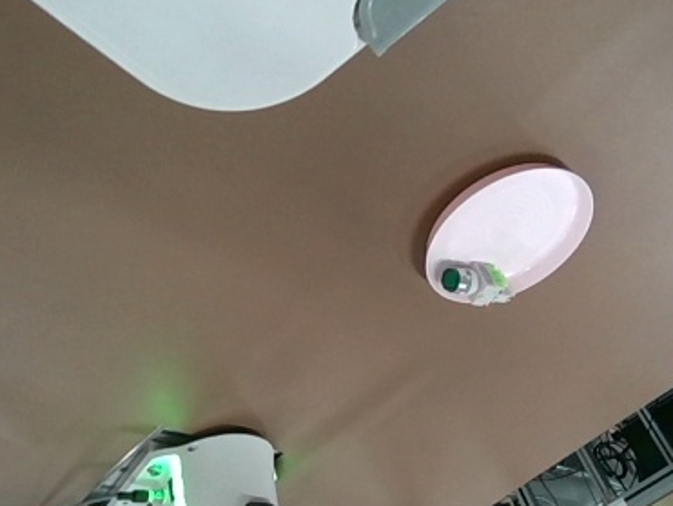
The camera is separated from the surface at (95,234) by 22.3 inches.
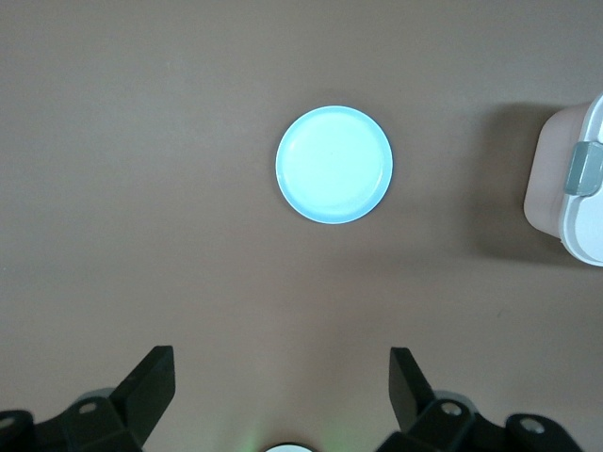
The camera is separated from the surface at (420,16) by 21.9 inches.
